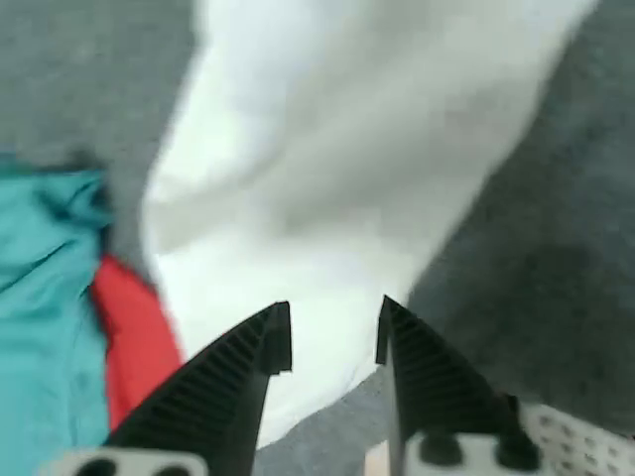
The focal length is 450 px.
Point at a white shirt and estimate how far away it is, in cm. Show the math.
Location: (348, 149)
Opposite edges: (187, 73), (447, 236)
Span in pixels = √((447 − 187)² + (236 − 73)²) = 307 px
True span ≈ 14.8 cm
Distance from the camera = focal length × true span / span in pixels = 450 × 14.8 / 307 = 21.7 cm
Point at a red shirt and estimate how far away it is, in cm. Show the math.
Location: (134, 337)
Opposite edges: (107, 343), (174, 333)
Span in pixels = √((174 − 107)² + (343 − 333)²) = 68 px
True span ≈ 3.8 cm
Distance from the camera = focal length × true span / span in pixels = 450 × 3.8 / 68 = 25.1 cm
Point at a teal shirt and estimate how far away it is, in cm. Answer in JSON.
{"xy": [40, 298], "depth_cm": 22.4}
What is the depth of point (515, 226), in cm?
20.3
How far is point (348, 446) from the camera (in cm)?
23.6
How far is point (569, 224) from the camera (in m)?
0.199
